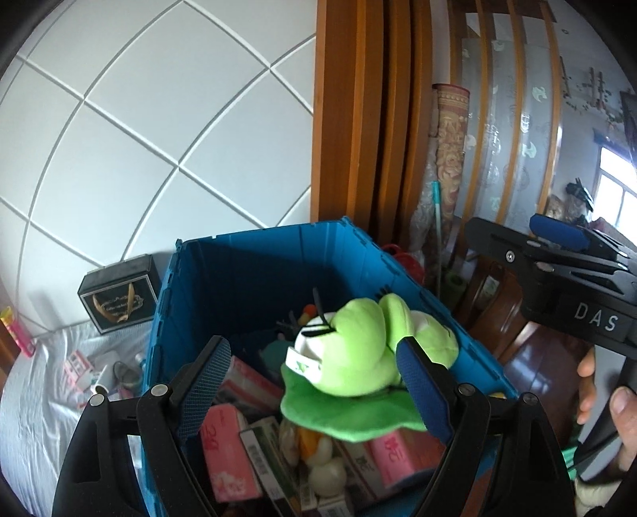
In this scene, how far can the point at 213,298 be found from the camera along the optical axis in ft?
1.838

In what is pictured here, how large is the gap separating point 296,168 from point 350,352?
0.725m

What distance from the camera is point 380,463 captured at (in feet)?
0.654

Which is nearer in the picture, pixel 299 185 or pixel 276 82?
pixel 276 82

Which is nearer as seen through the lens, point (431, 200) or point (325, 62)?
point (325, 62)

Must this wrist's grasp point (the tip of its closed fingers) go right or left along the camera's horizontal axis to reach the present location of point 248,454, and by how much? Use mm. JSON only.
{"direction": "left", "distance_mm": 67}

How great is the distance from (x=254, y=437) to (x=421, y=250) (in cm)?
116.4

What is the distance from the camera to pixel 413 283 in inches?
14.27

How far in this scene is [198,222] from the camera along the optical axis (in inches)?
28.29

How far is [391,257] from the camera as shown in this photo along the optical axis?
1.379 feet

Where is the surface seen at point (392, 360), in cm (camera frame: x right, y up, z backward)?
(8.6, -9.7, -24.6)

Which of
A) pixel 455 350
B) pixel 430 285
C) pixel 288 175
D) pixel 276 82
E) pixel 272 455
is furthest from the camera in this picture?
pixel 430 285

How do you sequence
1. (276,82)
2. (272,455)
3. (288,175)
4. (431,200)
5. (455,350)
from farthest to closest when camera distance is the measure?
(431,200) > (288,175) > (276,82) > (455,350) > (272,455)

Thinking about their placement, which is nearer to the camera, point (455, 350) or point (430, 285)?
point (455, 350)

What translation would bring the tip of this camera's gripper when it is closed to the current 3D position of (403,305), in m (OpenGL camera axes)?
(0.094, -0.001, -0.115)

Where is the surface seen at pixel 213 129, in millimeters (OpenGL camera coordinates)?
(-297, 420, -590)

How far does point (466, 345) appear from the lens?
10.38 inches

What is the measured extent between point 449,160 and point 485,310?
2.314 feet

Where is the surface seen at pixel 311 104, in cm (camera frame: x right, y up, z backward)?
(-0.7, 56.5, -68.9)

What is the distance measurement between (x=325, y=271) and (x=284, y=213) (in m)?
0.342

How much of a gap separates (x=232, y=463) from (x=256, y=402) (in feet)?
0.488

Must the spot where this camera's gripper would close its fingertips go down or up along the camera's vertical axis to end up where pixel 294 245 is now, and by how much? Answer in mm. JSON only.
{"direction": "up", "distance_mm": 97}

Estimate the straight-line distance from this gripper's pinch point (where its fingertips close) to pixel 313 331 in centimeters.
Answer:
10.4

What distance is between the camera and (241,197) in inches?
29.70

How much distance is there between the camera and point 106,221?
542 millimetres

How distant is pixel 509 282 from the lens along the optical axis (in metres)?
0.775

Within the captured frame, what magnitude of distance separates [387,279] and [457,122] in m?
0.946
